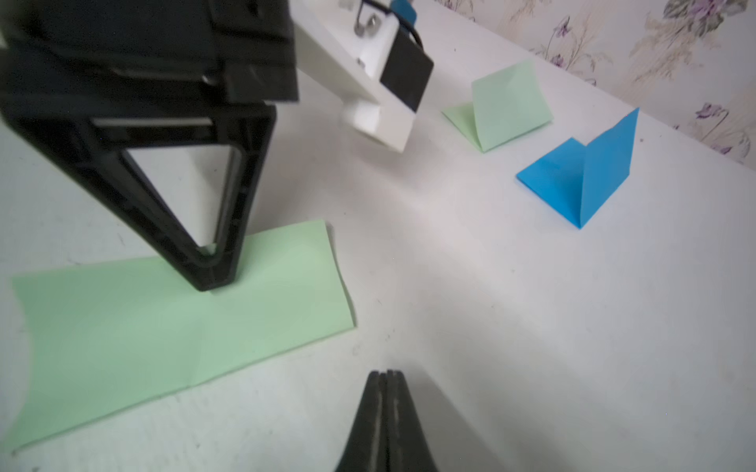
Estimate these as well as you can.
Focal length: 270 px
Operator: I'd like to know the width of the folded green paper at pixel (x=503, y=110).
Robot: I'd put it at 6.2 cm.
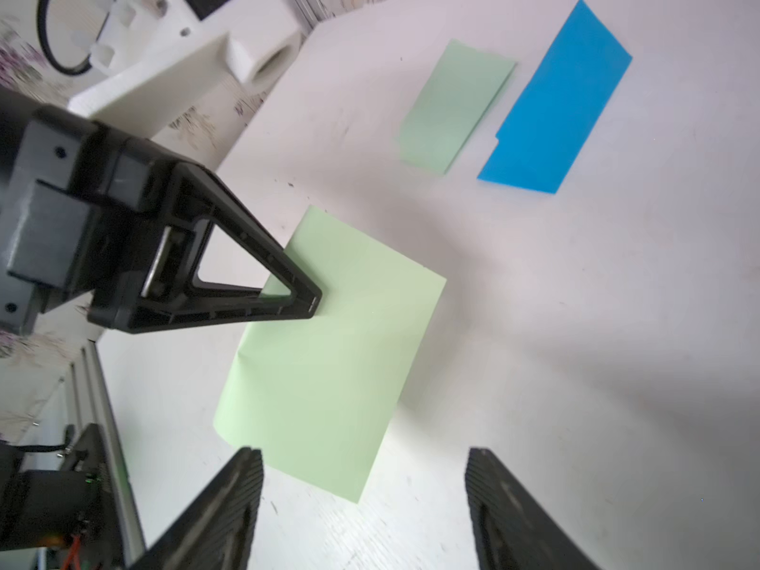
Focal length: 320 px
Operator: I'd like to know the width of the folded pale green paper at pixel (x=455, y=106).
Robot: I'd put it at 5.9 cm.
